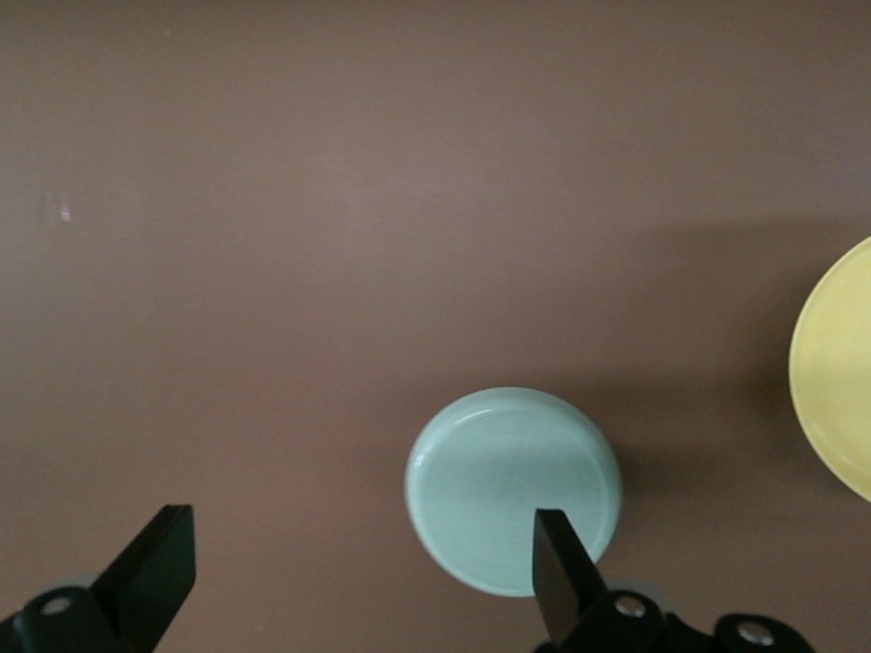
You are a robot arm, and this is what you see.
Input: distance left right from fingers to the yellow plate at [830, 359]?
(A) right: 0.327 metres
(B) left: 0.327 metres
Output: (A) right: 0.327 metres
